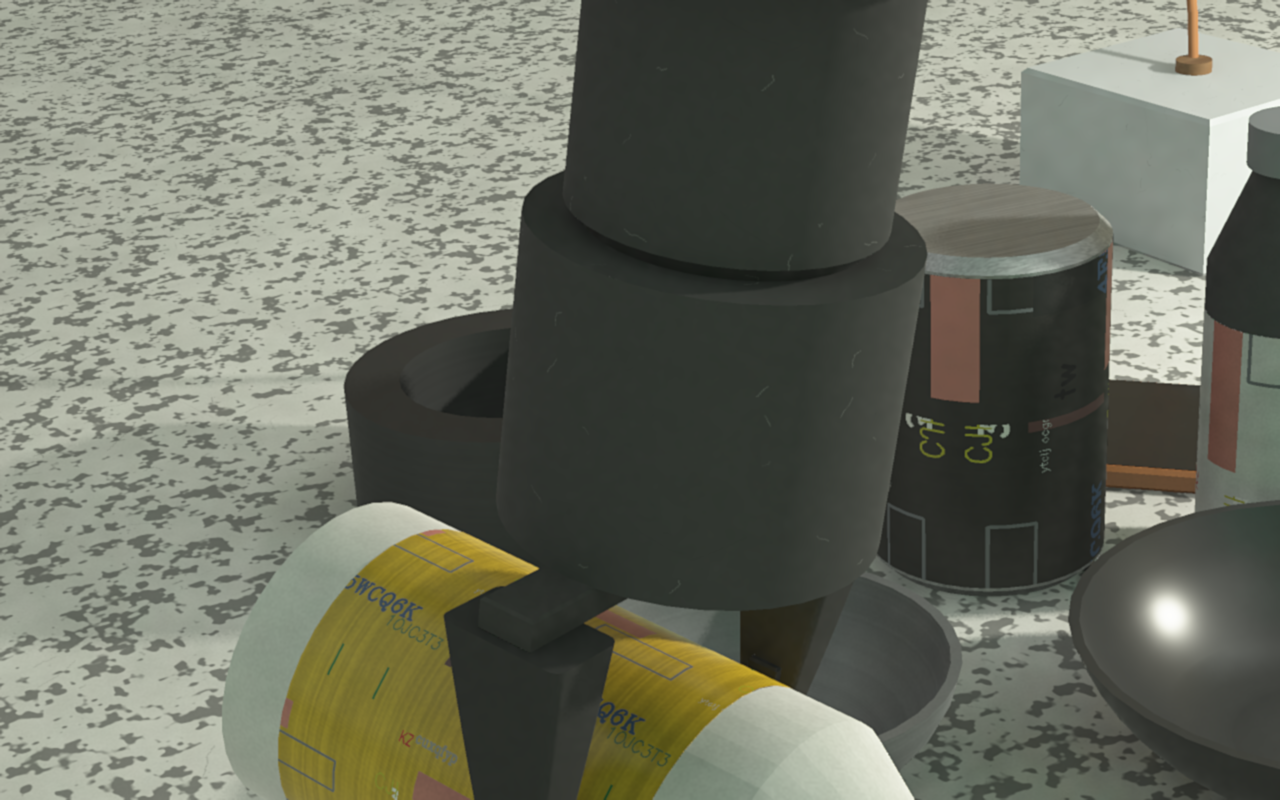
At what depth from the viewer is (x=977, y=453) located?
0.690m

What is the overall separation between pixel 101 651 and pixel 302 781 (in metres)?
0.295

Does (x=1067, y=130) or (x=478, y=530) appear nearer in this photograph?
(x=478, y=530)

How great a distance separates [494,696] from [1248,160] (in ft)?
1.234

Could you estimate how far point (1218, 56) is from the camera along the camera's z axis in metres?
1.001

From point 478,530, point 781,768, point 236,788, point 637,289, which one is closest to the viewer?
point 637,289

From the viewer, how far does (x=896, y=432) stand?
38.3 centimetres

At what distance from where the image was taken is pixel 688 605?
14.59 inches

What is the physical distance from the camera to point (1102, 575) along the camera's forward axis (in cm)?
64.4

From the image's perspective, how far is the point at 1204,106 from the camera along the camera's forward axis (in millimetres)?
937

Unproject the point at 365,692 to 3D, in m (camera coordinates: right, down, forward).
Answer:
(-0.050, 0.053, 0.423)

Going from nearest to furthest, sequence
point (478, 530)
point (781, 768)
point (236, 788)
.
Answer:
point (781, 768)
point (236, 788)
point (478, 530)

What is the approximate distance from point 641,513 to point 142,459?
50.6cm

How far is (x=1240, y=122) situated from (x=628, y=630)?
57.9cm

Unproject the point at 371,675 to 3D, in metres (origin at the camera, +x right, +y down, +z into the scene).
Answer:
(-0.049, 0.050, 0.424)

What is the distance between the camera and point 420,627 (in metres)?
0.425

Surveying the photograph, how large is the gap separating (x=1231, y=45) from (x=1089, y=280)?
37.9 cm

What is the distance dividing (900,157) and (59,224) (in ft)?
2.573

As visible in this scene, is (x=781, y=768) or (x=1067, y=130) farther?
(x=1067, y=130)

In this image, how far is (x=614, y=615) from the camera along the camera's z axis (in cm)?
43.0

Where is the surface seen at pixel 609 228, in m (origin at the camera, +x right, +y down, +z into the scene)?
(-0.005, -0.026, 0.359)

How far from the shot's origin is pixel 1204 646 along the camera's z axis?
0.657 m
